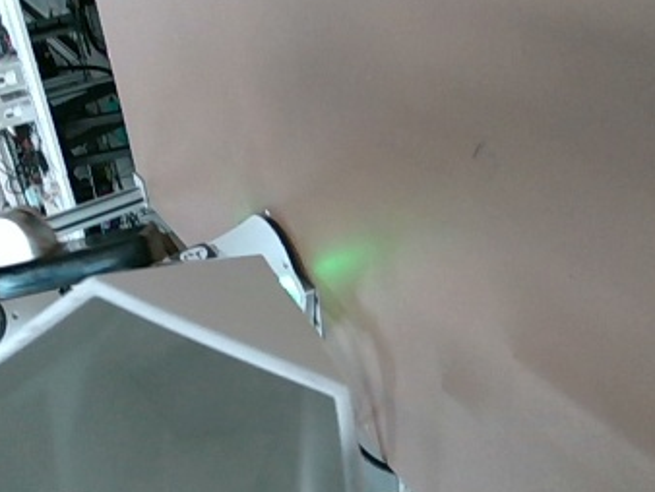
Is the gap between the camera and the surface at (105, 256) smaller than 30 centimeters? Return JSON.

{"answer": true}

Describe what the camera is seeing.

A plain beige-brown surface fills most of the view, with a pale-edged grey panel and white parts at the lower left, a green glow beside them, and cluttered shelving with cables in the top left corner.

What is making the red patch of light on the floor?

The patch of light is green, not red.

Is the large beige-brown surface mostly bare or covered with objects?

Mostly bare.

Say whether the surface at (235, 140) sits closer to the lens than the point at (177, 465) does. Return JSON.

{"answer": false}

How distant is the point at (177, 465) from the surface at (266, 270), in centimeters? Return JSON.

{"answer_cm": 5.3}

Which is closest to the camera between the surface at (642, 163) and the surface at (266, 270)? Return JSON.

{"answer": "surface at (266, 270)"}

